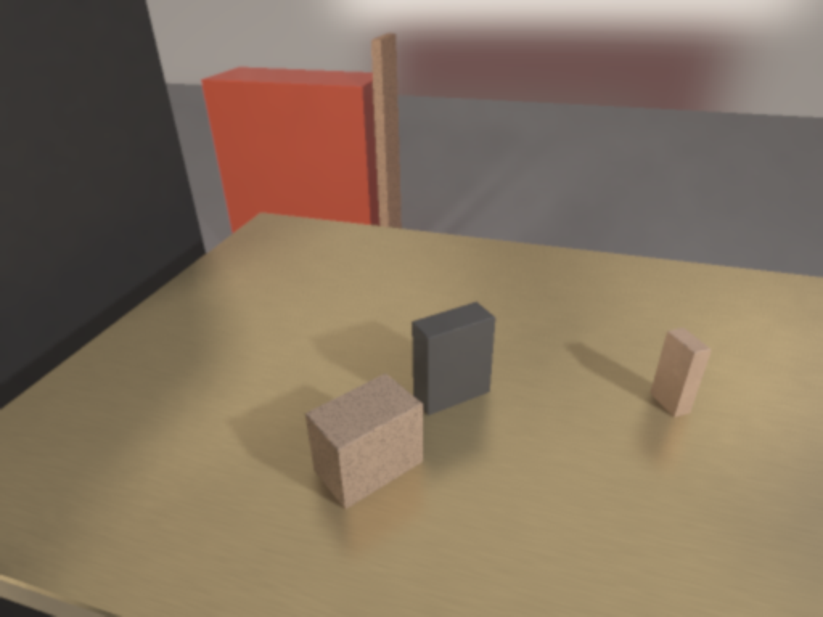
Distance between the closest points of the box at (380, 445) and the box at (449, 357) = 3.6 centimeters
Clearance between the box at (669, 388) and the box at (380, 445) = 21.9 centimeters
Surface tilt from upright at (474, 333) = 1 degree
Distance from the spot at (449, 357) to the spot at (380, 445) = 10.1 centimeters
